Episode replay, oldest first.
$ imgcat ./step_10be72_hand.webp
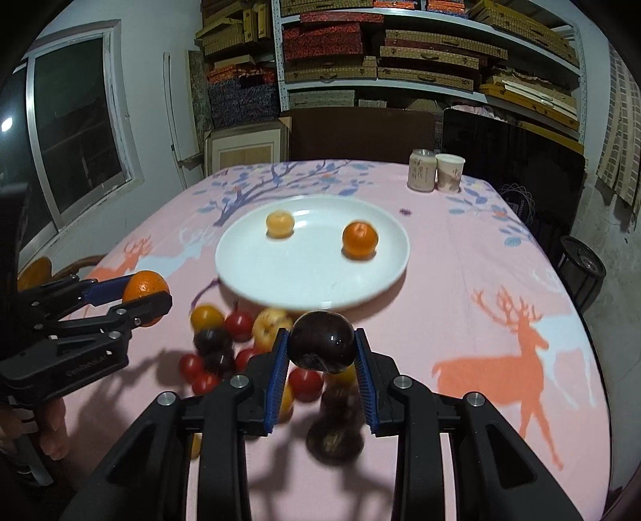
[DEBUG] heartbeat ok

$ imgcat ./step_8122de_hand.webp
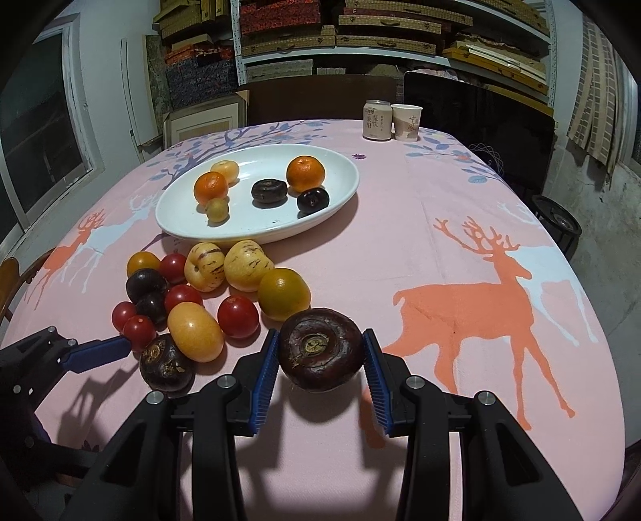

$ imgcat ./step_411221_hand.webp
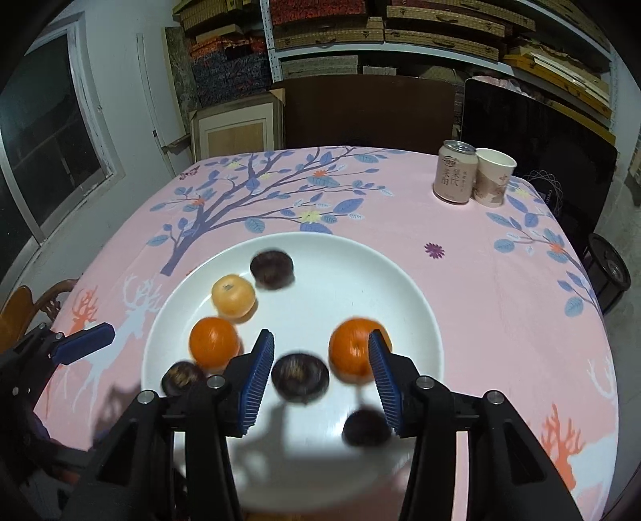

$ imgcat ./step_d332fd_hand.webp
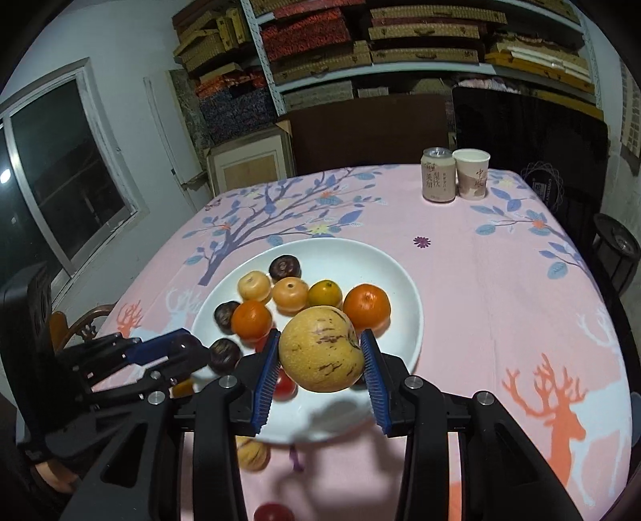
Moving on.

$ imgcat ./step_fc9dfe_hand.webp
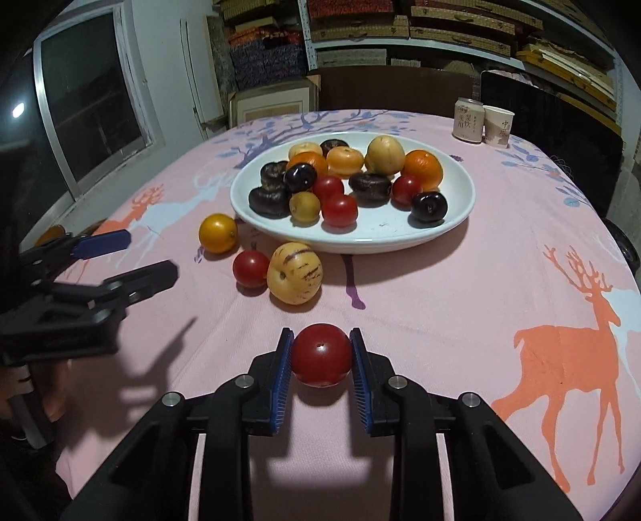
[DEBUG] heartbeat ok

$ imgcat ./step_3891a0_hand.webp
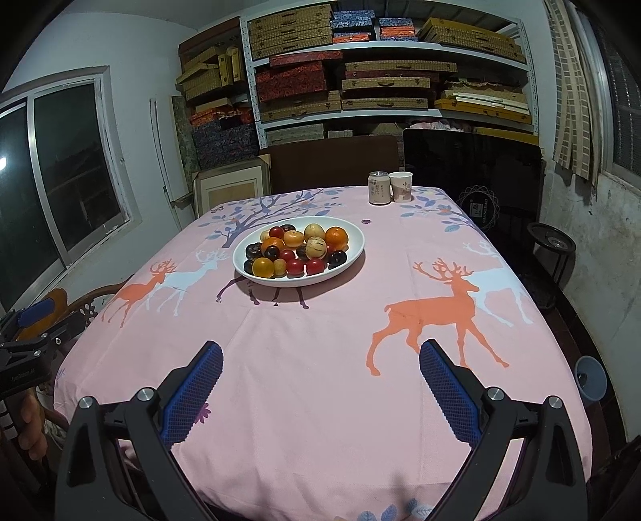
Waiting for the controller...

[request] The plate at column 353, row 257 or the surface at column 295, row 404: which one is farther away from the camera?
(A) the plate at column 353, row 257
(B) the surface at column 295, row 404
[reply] A
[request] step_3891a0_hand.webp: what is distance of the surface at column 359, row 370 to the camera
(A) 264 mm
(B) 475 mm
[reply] A
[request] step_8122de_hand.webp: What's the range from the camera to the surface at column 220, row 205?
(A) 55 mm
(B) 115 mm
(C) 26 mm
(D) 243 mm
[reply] D
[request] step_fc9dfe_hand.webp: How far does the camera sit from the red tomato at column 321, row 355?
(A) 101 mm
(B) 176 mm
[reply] A
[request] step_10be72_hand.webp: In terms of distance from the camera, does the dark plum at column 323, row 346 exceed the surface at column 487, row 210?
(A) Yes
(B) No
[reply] B
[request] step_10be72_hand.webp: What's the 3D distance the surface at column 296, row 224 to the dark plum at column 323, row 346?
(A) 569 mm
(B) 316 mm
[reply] B
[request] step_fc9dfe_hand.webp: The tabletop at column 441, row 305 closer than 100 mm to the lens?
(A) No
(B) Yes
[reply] A
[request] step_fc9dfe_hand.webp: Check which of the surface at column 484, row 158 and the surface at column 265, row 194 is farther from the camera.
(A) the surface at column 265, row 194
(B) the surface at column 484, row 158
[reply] B
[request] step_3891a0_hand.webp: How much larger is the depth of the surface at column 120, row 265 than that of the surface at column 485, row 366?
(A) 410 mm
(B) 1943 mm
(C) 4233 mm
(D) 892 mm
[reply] D
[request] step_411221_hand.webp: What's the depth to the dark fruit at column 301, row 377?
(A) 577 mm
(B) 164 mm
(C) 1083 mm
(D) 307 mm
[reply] B
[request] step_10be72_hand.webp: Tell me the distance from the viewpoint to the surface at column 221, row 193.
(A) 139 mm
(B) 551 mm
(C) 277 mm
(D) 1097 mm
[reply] B
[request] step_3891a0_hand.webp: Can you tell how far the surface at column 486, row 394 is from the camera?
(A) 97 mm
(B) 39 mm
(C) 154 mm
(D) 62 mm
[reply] D
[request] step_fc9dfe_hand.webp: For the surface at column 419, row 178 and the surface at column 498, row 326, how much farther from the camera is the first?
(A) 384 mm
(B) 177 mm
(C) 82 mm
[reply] C
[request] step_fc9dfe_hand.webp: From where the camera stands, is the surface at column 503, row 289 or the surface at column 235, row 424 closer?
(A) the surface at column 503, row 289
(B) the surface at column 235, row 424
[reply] B
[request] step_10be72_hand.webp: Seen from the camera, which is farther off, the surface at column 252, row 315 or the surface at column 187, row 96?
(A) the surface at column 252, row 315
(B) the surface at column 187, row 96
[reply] B
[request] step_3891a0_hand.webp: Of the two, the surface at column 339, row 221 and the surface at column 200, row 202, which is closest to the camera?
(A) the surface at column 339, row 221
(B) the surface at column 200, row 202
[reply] A
